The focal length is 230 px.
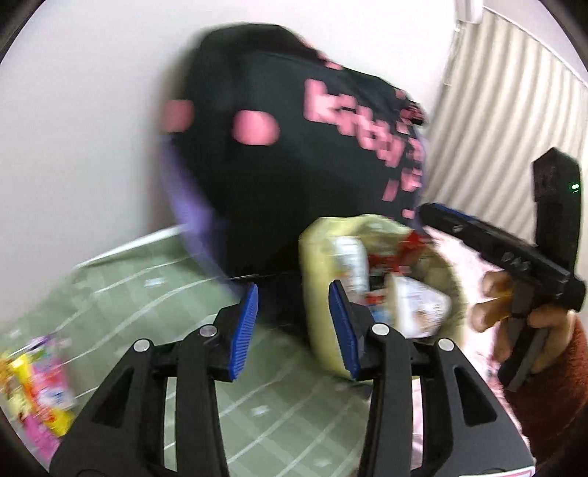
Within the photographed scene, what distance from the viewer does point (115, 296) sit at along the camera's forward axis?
19.3cm

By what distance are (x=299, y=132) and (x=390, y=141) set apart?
248 millimetres

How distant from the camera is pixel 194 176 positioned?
0.21 m

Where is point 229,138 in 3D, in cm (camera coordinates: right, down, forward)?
(-6.0, -9.4, 19.6)

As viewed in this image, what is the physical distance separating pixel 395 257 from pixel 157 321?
31.1 cm

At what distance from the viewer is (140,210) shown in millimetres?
244

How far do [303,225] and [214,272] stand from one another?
12.3 cm

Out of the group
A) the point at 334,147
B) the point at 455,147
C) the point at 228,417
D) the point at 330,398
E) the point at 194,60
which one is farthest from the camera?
the point at 455,147

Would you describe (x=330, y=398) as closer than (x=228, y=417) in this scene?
No

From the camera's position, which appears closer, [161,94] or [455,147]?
[161,94]

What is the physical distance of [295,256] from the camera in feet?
0.96

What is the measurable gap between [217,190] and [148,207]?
0.384 feet

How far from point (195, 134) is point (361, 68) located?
0.46 metres

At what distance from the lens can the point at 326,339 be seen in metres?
0.18

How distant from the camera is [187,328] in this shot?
0.21m

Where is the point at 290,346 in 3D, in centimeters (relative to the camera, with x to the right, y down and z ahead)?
(-0.3, 13.7, 25.5)

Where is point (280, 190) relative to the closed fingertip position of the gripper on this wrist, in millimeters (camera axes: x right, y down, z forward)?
(-13, -84, 112)

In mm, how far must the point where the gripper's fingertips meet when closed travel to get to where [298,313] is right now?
202

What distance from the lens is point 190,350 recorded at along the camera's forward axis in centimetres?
6.5

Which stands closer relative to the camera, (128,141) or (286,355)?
(128,141)

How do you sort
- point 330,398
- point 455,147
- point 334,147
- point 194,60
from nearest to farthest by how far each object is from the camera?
point 194,60 → point 330,398 → point 334,147 → point 455,147

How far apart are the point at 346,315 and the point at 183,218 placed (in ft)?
0.68

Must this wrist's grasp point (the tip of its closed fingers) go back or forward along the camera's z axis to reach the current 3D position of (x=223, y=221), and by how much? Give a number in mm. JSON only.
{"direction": "forward", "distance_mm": 105}

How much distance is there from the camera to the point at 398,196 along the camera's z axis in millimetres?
652

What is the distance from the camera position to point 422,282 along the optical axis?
295mm

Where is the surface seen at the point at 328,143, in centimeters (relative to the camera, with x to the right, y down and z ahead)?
(4.6, -11.8, 27.0)

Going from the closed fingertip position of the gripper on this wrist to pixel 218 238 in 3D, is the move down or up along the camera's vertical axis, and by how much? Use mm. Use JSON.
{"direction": "up", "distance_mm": 32}
